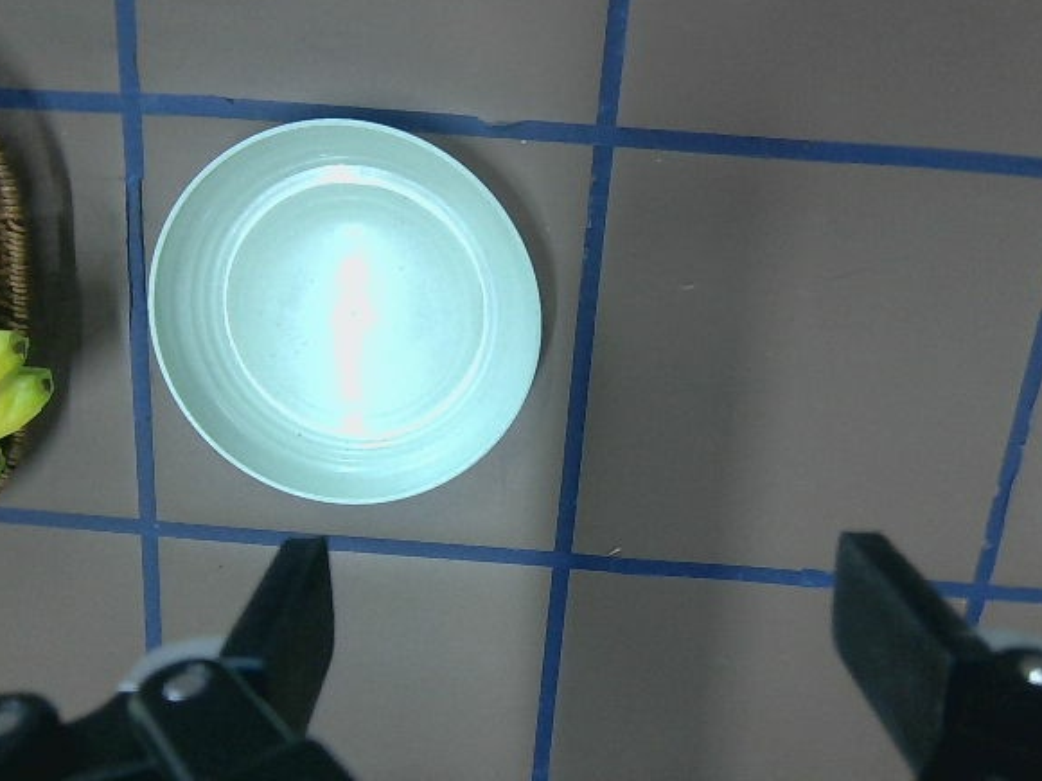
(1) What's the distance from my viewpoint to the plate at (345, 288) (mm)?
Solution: 430 mm.
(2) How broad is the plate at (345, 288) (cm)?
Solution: 19.4 cm.
